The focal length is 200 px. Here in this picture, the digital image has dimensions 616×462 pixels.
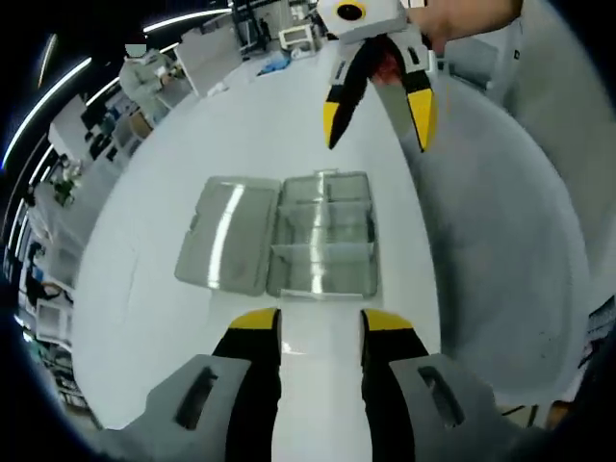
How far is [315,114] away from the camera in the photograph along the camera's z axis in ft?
1.502

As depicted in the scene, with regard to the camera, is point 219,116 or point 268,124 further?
point 219,116

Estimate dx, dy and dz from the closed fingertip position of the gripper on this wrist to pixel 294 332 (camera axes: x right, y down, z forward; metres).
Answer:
(-0.024, 0.082, 0.096)

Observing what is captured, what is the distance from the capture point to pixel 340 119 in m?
0.184

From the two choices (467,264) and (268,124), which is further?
(268,124)

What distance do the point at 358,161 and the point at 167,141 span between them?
77.1 centimetres

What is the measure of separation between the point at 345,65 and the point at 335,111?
58 millimetres

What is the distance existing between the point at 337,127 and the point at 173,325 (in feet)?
1.214

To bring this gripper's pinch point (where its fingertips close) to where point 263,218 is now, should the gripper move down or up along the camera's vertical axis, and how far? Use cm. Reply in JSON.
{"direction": "up", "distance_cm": 5.6}

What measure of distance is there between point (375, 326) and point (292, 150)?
1.212 feet

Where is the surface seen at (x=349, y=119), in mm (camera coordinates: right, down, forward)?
(35, -108, 194)

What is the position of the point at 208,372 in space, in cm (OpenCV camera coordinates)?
(-3.6, 5.0, 4.7)

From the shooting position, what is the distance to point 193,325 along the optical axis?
24.0 cm

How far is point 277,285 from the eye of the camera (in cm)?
22.6

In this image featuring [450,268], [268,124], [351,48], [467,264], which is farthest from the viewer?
[268,124]

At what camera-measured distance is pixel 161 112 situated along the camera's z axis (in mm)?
964

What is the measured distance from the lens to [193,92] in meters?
1.049

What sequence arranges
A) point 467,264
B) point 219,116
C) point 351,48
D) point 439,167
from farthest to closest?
point 219,116 → point 439,167 → point 467,264 → point 351,48

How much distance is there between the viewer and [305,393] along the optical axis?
17.7cm

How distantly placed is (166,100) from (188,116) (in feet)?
1.881

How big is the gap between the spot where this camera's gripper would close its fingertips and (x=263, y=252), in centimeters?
13.5

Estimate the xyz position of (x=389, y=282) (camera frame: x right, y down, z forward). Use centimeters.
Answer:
(8.9, 7.3, 23.1)

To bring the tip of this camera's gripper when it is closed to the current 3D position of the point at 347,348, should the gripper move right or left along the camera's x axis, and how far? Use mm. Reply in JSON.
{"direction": "right", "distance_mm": 39}

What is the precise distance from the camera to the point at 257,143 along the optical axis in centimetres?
43.3

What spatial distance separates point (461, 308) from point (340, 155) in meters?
0.317

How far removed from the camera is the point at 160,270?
11.90 inches

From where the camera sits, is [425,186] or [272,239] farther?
[425,186]
